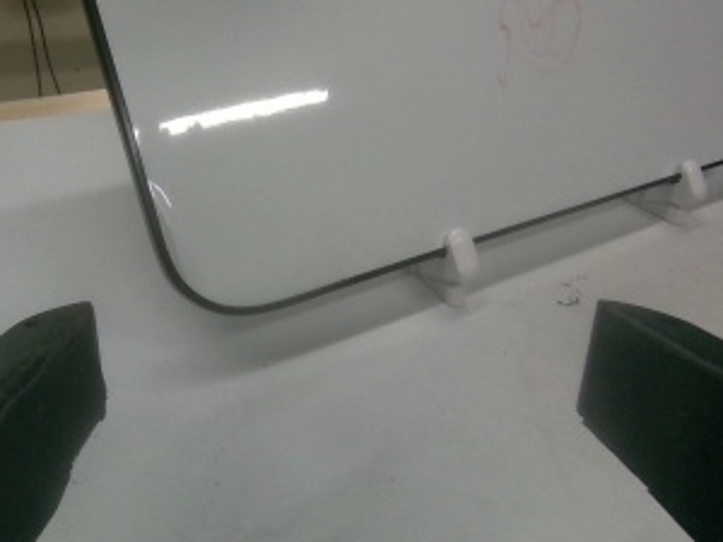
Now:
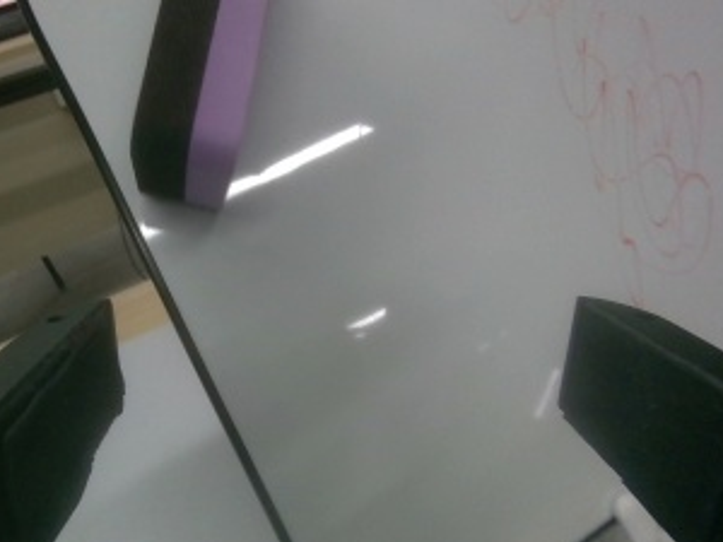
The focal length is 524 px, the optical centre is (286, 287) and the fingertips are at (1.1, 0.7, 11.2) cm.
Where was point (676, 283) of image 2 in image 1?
[538, 78]
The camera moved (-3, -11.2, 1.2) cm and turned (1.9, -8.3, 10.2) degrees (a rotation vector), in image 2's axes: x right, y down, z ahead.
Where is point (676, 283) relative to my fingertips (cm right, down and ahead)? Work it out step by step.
Match in image 1: (538, 78)
Lens distortion: small
Without the rotation = (538, 78) rotated by (-1.9, 8.3, -10.2) degrees = (590, 31)
Disparity in y = 31 - 283 = -252 px
Pixels from centre = 31 - 287 = -256 px
Depth = (focal length · move down - pixels from centre · move ahead) / disparity = (524 · (-11.2) - (-256) · 1.2) / (-252) = (-5868.8 - (-307.2)) / (-252) = -5561.6 / (-252) = 22.1 cm
Right of the camera ≈ 16.6 cm
Down from the camera ≈ -0.2 cm
Offset = (right, down, depth) - fingertips = (16.6, -0.2, 22.1) - (1.1, 0.7, 11.2) = (15.5, -0.9, 10.9) cm
Is that point where the fingertips would close? no
